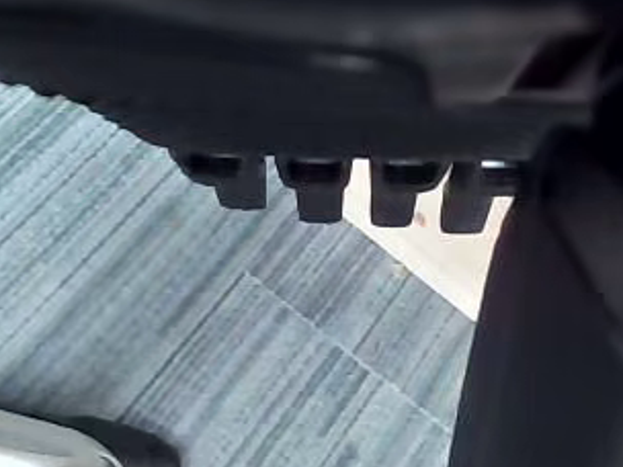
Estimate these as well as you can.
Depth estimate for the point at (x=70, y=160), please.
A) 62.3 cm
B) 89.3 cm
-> A
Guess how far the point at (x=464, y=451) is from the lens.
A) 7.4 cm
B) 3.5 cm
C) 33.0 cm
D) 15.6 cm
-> A
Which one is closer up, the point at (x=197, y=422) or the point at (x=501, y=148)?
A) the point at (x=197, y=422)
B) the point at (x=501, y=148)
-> B
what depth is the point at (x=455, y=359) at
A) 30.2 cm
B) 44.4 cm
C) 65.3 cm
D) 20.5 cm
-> C
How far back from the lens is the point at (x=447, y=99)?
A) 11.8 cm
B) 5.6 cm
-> B
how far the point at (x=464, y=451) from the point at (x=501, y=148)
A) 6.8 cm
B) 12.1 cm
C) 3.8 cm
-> C
